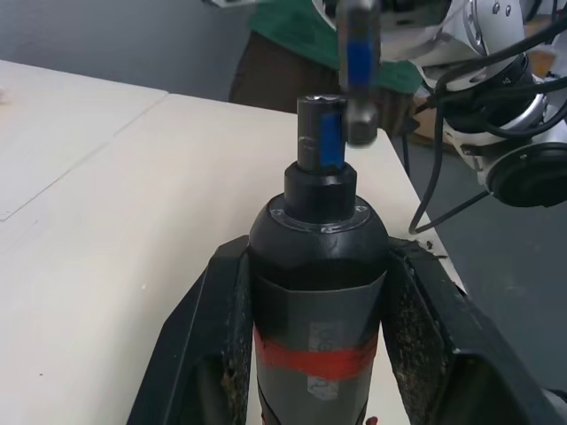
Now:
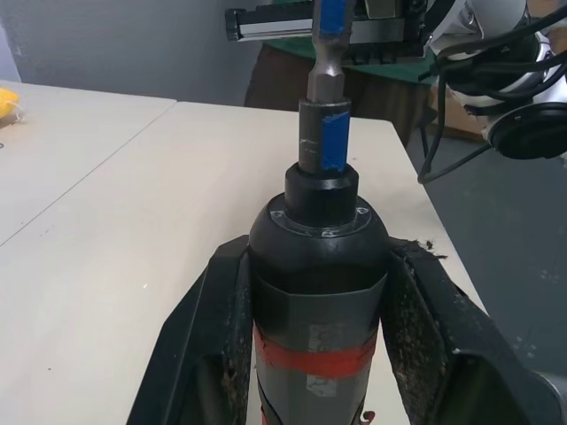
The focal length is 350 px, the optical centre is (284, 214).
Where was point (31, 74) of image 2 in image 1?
[10, 51]
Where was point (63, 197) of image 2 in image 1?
[45, 186]
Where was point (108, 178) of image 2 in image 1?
[94, 169]
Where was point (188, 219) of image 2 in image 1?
[178, 217]
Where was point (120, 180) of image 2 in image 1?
[108, 172]
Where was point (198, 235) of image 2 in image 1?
[189, 234]
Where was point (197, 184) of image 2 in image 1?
[188, 181]
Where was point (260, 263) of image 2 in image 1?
on the gripper
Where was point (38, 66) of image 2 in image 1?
[18, 44]
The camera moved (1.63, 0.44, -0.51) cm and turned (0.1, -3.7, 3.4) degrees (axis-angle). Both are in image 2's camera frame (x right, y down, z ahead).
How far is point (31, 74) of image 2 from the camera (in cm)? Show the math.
In image 1: (10, 51)
Lens distortion: too large to triangulate
Depth ≈ 75.1 cm
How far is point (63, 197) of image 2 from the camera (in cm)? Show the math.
In image 1: (45, 186)
Lens distortion: small
Corrected for the turn = (45, 186) rotated by (-0.1, 3.7, -3.4) degrees = (76, 201)
Disparity in x = 76 - 63 = 13 px
Pixels from centre = 76 - 284 = -208 px
Depth = (focal length × move right - pixels from centre × move ahead) / disparity = (350 × 1.63 - (-208) × (-0.51)) / 13 = (570.5 - 106.08) / 13 = 464.42 / 13 = 35.7 cm
